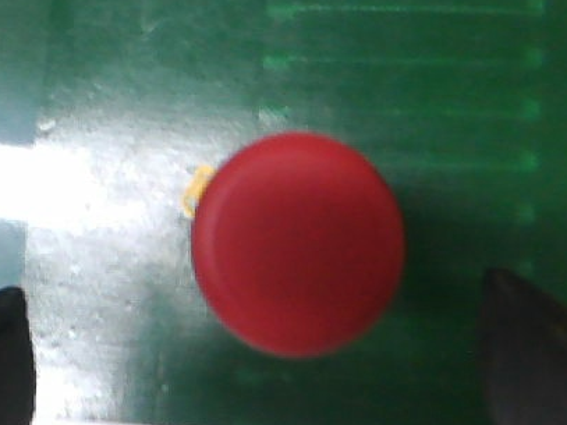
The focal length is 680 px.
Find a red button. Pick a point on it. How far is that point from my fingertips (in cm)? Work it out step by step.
Where the fingertips would meet: at (265, 333), depth: about 11.7 cm
Red button: at (297, 243), depth: about 13.5 cm
Forward = object depth - fingertip depth = 13.5 - 11.7 = 1.8 cm
Right of the fingertips: about 0.7 cm
Down from the fingertips: about -1.3 cm
Distance = sqrt(forward^2 + right^2 + down^2) = sqrt(1.8^2 + 0.7^2 + (-1.3)^2) = 2.3 cm
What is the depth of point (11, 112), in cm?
20.1
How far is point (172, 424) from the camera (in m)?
0.19
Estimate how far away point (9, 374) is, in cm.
10.4
